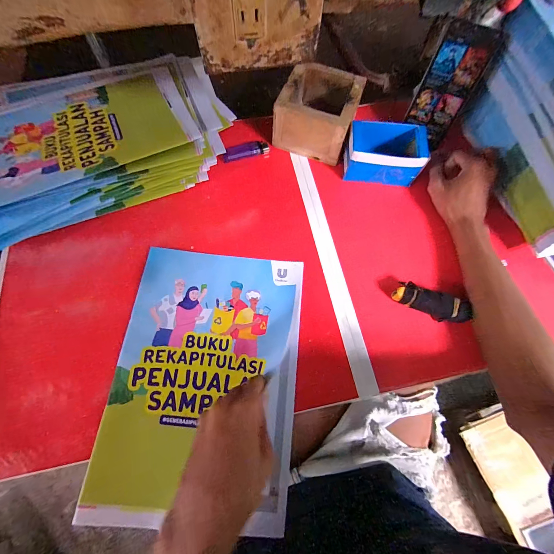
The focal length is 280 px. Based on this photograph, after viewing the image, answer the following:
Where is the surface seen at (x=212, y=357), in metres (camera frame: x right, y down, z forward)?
(-0.083, 0.104, 0.359)

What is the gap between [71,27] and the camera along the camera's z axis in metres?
0.31

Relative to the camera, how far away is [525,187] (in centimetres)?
40.5

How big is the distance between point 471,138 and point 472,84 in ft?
0.34

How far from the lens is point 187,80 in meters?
0.48

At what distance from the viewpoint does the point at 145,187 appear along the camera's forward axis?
0.42 m

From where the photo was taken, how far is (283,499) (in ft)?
1.02

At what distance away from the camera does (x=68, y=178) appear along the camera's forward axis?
0.36 m

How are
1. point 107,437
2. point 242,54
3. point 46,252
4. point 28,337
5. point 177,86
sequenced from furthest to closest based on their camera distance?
point 177,86 → point 46,252 → point 28,337 → point 107,437 → point 242,54

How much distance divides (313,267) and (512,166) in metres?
0.34

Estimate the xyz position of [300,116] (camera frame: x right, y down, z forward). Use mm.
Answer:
(36, -245, 425)

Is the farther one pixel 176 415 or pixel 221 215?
pixel 221 215

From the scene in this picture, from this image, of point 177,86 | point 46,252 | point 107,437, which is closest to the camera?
point 107,437

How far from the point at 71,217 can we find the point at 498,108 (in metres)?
0.67

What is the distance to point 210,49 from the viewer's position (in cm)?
27.2

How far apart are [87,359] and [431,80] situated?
0.65m

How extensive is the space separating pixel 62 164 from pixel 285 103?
32.8cm

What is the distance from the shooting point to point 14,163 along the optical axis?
1.258 feet

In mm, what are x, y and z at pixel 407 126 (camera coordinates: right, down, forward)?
(205, -236, 435)

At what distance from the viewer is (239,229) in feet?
1.41

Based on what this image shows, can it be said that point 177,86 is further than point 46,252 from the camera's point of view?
Yes

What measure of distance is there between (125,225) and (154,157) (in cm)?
11.7

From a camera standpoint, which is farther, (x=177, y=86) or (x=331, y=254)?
(x=177, y=86)
